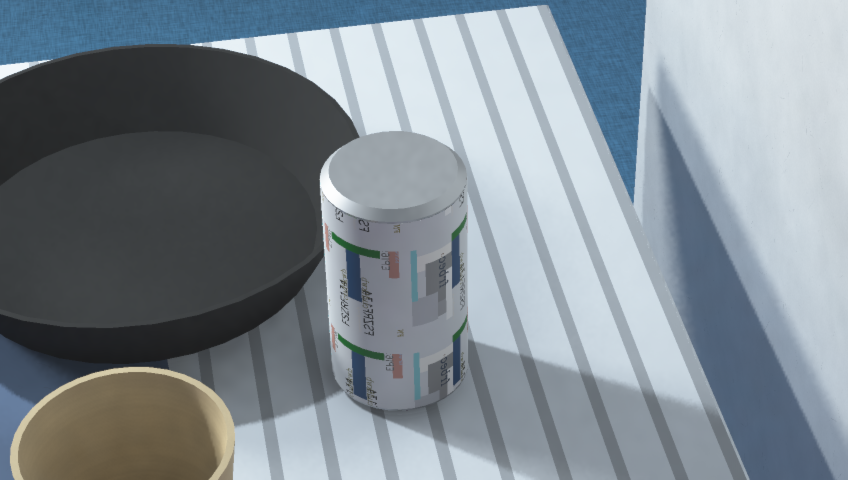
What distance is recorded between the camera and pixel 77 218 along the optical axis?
1.031 metres

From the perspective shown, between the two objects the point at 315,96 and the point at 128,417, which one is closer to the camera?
the point at 128,417

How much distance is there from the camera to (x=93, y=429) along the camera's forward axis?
2.605 ft

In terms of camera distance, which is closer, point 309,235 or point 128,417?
point 128,417

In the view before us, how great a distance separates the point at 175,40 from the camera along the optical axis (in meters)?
2.586

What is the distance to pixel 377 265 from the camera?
0.858 metres

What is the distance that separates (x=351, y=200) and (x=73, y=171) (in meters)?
0.270

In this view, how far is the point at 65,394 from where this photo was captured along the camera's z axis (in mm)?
778

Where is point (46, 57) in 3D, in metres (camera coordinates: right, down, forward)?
(-0.500, -0.242, 2.560)

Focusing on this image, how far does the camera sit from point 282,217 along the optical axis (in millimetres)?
1029

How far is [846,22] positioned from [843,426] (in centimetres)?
20.4

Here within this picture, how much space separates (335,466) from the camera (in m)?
0.891

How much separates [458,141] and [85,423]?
0.359m

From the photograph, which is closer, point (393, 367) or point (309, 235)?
point (393, 367)

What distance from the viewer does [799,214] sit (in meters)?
0.974

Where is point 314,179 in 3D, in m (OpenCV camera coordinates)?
(-0.059, -0.033, 1.042)

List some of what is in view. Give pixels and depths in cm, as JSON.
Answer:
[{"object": "can", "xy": [396, 269], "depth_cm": 85.8}]

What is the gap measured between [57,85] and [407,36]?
219 millimetres
